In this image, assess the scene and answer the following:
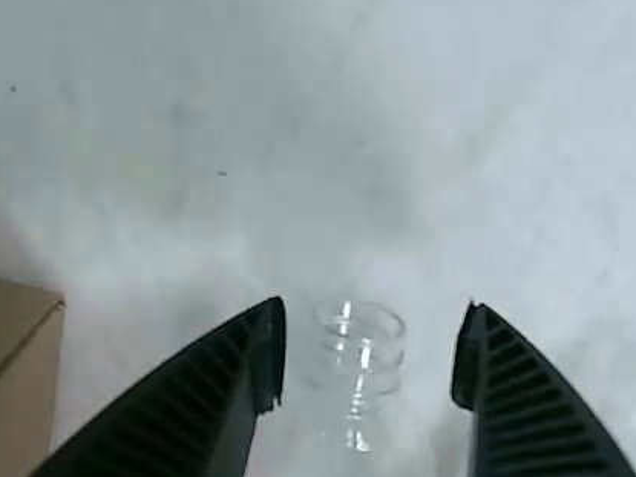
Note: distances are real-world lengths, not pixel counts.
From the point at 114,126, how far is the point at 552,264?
0.092 m

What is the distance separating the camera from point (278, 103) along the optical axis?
0.130m

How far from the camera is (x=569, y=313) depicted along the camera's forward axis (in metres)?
0.145

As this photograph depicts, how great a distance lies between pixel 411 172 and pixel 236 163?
0.034 m

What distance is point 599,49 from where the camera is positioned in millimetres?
127

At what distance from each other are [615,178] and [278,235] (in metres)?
0.068

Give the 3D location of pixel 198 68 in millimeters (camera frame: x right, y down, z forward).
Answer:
(-22, -31, 129)

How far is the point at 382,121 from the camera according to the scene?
5.14 inches

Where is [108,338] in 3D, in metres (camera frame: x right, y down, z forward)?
(-0.045, 0.021, 0.147)

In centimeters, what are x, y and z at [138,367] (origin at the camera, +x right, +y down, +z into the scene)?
(-3.9, 2.8, 14.9)

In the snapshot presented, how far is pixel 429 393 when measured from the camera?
0.151 meters

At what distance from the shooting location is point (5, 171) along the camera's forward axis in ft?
0.448

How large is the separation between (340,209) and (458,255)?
2.6cm

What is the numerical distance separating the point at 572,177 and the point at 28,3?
0.351 ft

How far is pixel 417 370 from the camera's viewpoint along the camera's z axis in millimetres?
149

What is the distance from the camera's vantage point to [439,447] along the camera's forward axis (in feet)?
0.507

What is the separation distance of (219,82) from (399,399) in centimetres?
7.7

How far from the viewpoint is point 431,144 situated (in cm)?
13.2
